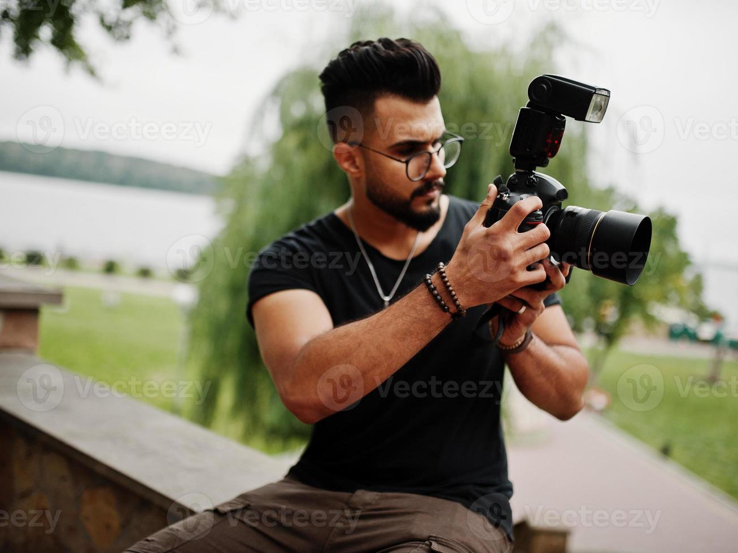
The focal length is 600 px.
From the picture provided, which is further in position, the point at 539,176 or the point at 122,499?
the point at 122,499

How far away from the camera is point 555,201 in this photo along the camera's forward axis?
1.10m

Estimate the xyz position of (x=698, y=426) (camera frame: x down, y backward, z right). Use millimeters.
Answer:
(2448, -9626, 5386)

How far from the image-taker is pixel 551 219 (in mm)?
1089

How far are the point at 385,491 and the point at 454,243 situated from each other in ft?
1.90

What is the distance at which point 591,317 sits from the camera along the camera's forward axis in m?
4.15

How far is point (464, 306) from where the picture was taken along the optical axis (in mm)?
1045

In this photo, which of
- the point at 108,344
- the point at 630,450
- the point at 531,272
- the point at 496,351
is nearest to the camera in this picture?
the point at 531,272

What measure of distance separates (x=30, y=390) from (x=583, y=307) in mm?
2822

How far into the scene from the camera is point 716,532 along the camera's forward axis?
14.2 ft

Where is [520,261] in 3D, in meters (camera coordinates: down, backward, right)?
(-0.03, -1.01, 0.26)

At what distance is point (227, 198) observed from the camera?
398 cm

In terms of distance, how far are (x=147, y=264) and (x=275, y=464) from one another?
54.1ft

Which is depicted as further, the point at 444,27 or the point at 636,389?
the point at 636,389

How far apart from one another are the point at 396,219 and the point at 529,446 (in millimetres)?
5409

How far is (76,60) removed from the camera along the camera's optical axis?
342 cm

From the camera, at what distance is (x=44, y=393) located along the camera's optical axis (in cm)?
222

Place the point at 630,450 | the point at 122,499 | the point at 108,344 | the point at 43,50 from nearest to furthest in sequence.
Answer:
the point at 122,499, the point at 43,50, the point at 630,450, the point at 108,344

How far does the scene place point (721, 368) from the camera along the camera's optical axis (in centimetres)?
864

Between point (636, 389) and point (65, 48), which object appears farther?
point (636, 389)

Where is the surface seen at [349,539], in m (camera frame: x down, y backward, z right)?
(0.49, -1.12, -0.04)

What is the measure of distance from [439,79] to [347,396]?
0.78 meters

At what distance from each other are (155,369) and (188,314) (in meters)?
6.77
